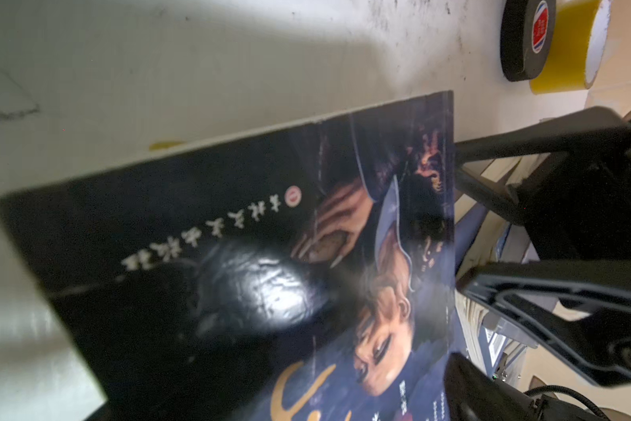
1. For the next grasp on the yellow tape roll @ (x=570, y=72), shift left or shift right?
right
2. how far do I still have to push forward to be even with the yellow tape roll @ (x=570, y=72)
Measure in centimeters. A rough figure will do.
26
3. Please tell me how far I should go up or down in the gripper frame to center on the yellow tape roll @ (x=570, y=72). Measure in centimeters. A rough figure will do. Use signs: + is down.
-9
